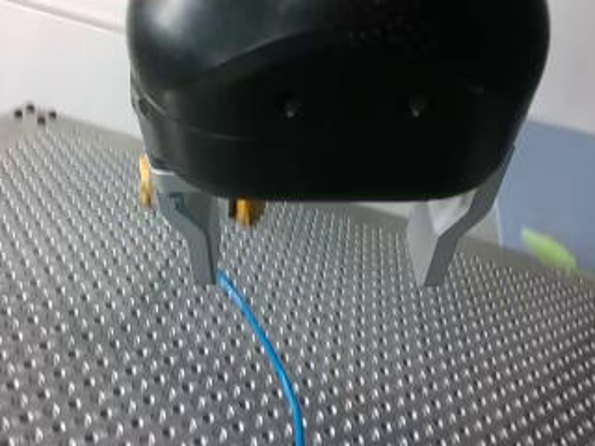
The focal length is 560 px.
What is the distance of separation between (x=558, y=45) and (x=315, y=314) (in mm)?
877

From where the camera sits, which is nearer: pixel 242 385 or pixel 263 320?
pixel 242 385

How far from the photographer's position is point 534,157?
1.032 meters

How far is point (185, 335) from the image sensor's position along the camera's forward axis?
16.73 inches

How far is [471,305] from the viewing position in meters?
0.581

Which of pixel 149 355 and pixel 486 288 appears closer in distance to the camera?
pixel 149 355

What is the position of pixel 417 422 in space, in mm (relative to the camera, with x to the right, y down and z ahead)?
(86, 144, 409)

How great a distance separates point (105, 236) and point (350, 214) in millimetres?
312

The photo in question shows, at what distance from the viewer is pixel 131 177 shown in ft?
2.073

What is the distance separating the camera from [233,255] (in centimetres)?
54.7

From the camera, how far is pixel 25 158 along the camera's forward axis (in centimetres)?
60.6

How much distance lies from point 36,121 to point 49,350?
420 mm

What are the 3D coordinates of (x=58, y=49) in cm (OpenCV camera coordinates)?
(-49.2, -35.8, 116.0)

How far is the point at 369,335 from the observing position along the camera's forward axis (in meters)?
0.489

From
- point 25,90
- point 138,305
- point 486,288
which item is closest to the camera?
point 138,305

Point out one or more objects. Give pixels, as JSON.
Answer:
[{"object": "blue cable", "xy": [270, 346]}]

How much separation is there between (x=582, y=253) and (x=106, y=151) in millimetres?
660

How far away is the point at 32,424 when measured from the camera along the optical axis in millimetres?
321
